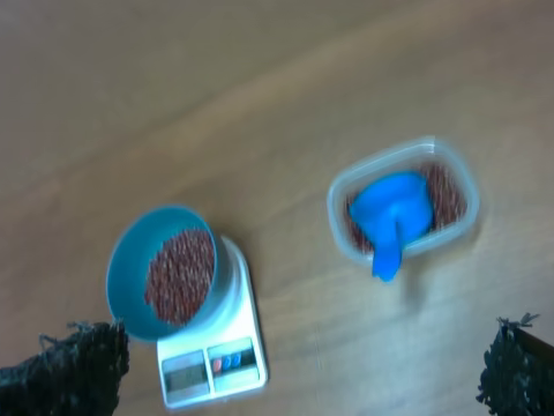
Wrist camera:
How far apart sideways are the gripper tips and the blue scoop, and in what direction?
Right by 8.4 cm.

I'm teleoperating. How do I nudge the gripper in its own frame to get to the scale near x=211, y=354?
Left by 13.4 cm, then down by 30.9 cm, then forward by 29.2 cm.

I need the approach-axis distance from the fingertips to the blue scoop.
30.1 cm.

